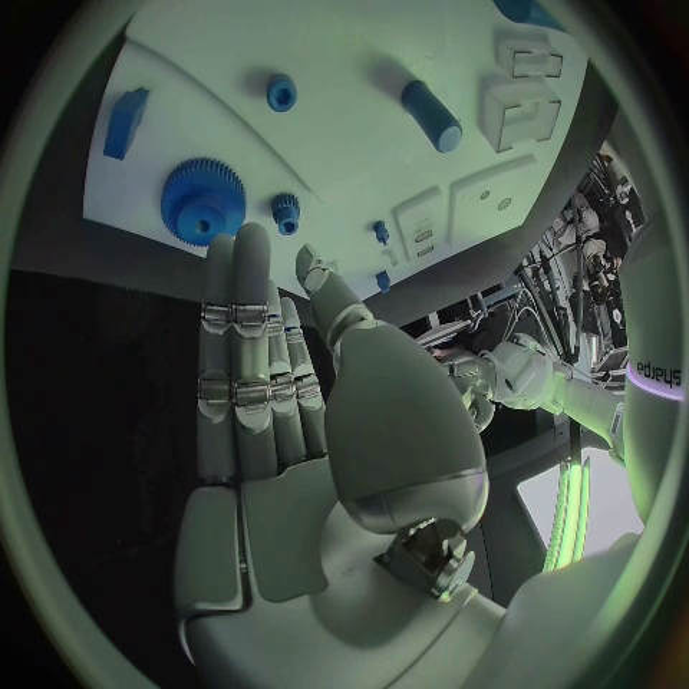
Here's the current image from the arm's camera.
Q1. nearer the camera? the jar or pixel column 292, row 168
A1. Not in frame.

